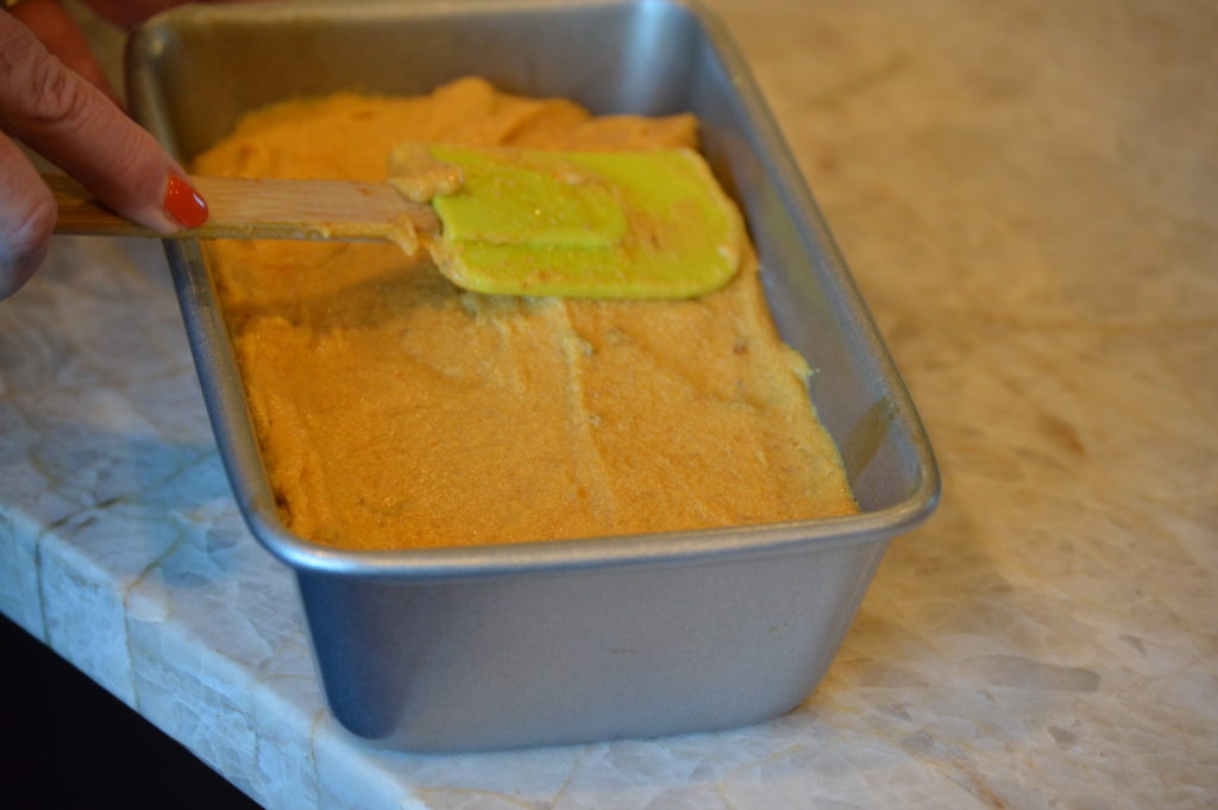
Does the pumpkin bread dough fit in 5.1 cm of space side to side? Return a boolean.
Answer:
false
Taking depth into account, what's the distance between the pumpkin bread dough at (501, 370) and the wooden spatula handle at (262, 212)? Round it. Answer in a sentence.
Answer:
The straight-line distance between the pumpkin bread dough at (501, 370) and the wooden spatula handle at (262, 212) is 6 cm.
